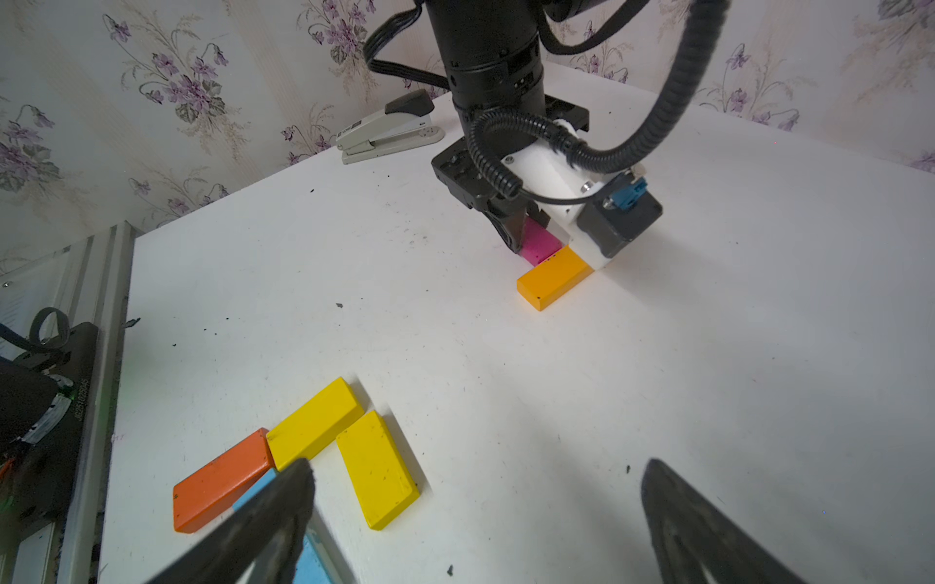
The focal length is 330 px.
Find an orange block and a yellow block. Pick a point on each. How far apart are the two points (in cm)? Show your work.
Orange block: at (209, 491), depth ≈ 21.1 cm
Yellow block: at (384, 487), depth ≈ 19.6 cm
Offset across the image ≈ 11.8 cm
Depth offset = 21.1 - 19.6 = 1.5 cm
Distance = √(offset across the image² + depth offset²) = √(11.8² + 1.5²) = 11.9 cm
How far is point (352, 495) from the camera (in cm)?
21.0
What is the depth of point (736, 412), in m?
0.204
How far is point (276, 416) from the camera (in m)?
0.252
